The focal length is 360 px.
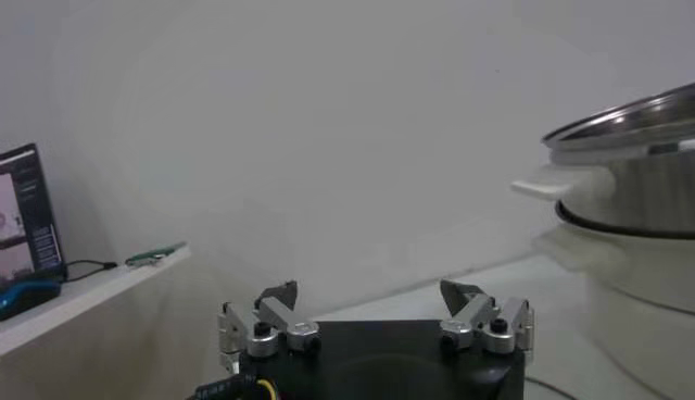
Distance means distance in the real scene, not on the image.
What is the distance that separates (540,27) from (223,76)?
1.781 feet

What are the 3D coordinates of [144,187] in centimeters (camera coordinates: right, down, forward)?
(-40.4, -3.1, 69.5)

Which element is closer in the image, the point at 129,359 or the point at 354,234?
the point at 354,234

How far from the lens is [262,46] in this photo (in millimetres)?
627

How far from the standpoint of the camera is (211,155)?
0.669 meters

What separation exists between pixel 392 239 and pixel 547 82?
1.206 ft

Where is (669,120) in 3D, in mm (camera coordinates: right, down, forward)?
(344, -90, 381)

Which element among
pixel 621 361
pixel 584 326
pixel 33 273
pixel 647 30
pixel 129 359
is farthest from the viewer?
pixel 129 359

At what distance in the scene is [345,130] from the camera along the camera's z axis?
0.631 metres

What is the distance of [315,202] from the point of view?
658mm

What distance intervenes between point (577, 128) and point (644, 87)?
1.004 feet

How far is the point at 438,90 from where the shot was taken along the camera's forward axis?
0.601 meters

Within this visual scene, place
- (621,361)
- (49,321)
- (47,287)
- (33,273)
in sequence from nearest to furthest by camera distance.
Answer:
(621,361) → (49,321) → (47,287) → (33,273)

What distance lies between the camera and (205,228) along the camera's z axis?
693mm

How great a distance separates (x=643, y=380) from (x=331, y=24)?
2.016 feet

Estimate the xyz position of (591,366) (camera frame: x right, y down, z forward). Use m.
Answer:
(0.230, 0.156, 0.337)

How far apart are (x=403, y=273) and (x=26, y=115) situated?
2.622 feet

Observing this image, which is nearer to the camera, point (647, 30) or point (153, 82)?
point (647, 30)

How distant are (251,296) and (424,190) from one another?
0.391 metres

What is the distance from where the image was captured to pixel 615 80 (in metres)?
0.566

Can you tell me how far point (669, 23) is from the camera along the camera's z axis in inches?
21.41

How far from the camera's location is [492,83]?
1.929 feet
